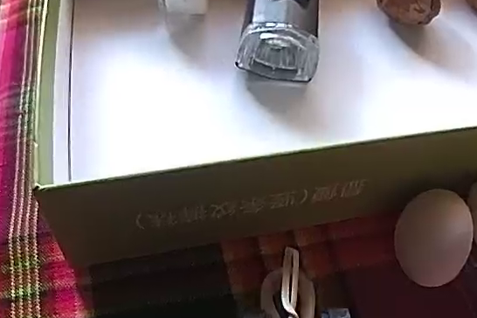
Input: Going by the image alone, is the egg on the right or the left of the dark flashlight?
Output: right
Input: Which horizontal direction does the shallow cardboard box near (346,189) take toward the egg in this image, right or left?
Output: right
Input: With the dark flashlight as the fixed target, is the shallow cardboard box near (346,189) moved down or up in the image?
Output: up
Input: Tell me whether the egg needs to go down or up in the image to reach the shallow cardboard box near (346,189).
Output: up
